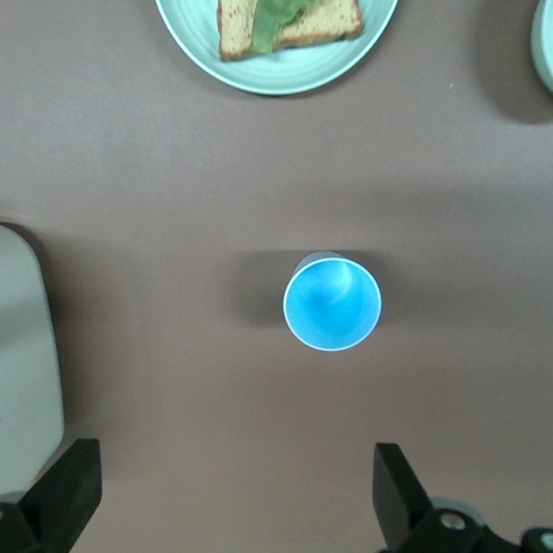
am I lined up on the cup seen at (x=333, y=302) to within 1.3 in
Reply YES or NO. NO
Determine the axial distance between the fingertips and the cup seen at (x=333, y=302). It's 28.9 cm.
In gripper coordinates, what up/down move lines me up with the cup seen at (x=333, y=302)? Shift 2.8 cm up.
